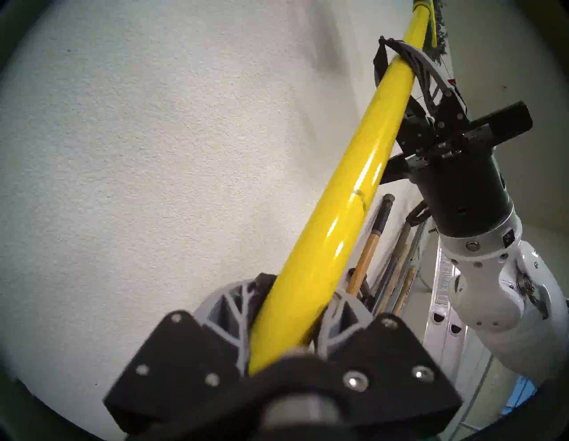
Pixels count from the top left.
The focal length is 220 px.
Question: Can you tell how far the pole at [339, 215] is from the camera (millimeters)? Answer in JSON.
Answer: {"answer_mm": 102}

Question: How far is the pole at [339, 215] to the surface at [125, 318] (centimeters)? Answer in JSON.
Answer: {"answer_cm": 32.3}

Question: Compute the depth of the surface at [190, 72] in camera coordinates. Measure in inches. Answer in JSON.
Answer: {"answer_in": 10.3}

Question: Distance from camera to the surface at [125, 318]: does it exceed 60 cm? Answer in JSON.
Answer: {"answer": false}

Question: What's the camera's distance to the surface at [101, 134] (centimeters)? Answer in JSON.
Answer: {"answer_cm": 21.0}

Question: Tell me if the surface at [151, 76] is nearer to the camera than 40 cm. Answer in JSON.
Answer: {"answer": true}

